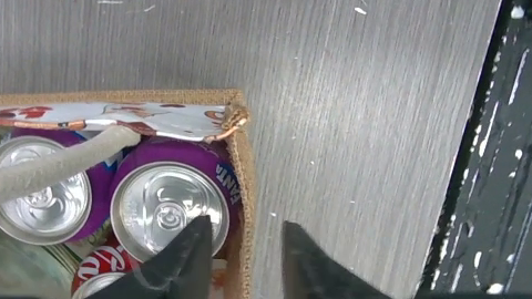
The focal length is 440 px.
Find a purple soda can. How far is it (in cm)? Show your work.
Position in the image: (171, 181)
Opposite edges: (111, 199), (241, 199)
Apparent span = 241 - 111 = 130 px
Physical span ≈ 5.7 cm
Depth = focal length * physical span / apparent span = 440 * 5.7 / 130 = 19.3 cm
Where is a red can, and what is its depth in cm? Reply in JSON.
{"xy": [110, 263], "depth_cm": 21.9}
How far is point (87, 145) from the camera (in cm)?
14.4
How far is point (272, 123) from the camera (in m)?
0.316
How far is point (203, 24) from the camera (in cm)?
29.8
